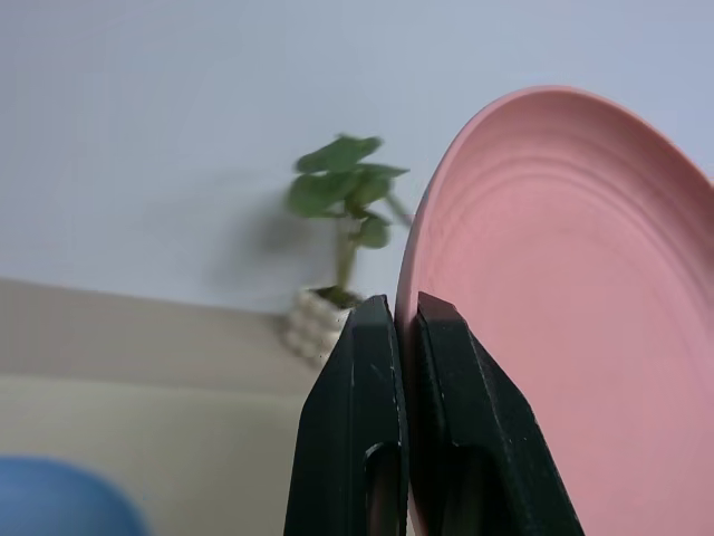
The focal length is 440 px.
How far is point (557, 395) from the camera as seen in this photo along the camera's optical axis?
0.14 m

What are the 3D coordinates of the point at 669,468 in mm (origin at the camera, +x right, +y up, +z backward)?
(111, -70, -154)

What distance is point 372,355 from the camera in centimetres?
7.1

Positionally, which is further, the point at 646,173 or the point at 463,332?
the point at 646,173

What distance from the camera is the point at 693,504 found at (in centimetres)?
15.2

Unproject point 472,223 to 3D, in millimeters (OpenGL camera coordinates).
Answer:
(37, 15, -141)

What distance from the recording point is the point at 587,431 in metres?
0.14

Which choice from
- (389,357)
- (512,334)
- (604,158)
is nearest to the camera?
(389,357)

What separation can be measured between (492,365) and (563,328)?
0.09m

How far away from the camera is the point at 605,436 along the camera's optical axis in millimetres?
143

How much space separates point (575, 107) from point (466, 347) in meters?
0.12

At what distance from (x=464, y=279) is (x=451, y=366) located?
2.68 inches

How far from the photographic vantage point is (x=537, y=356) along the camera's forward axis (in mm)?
139

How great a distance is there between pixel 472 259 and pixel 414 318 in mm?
62

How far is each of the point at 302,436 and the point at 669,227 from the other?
7.63 inches

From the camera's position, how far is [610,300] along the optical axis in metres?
0.17

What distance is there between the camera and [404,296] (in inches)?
3.40

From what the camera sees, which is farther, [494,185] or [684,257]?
[684,257]

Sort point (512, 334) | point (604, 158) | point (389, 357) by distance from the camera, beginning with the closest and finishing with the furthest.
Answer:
point (389, 357) → point (512, 334) → point (604, 158)

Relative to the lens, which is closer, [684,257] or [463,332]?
[463,332]

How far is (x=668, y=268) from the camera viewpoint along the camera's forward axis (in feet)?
0.62

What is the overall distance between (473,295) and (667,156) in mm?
114

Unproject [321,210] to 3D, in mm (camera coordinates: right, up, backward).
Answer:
(-37, 63, -464)
